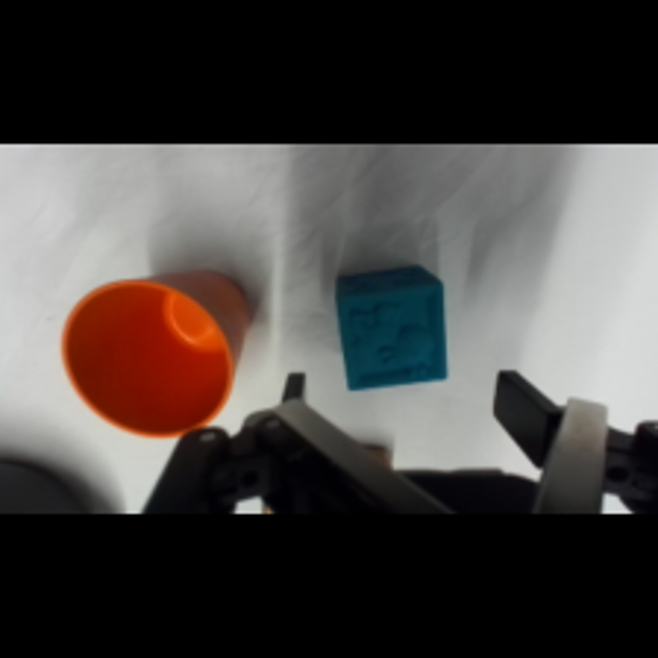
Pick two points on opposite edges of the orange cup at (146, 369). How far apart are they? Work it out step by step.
Real size: about 8.6 cm
Endpoints: (146, 283), (146, 436)
Apparent size = 436 - 283 = 153 px
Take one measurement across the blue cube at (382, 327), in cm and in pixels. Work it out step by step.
Real size: about 5.3 cm
Endpoints: (342, 333), (444, 320)
Apparent size = sqrt((444 - 342)^2 + (333 - 320)^2) = 103 px
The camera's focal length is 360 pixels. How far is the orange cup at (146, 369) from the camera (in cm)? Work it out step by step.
Depth = focal length * real size / apparent size = 360 * 8.6 / 153 = 20.2 cm
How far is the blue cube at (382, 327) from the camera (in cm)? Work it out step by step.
Depth = focal length * real size / apparent size = 360 * 5.3 / 103 = 18.5 cm
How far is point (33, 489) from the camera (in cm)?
25.1
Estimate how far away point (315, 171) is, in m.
0.210
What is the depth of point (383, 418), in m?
0.260
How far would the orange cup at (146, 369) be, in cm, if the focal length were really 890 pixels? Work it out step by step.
Depth = focal length * real size / apparent size = 890 * 8.6 / 153 = 50.0 cm
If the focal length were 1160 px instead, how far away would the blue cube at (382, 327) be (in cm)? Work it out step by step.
Depth = focal length * real size / apparent size = 1160 * 5.3 / 103 = 59.7 cm
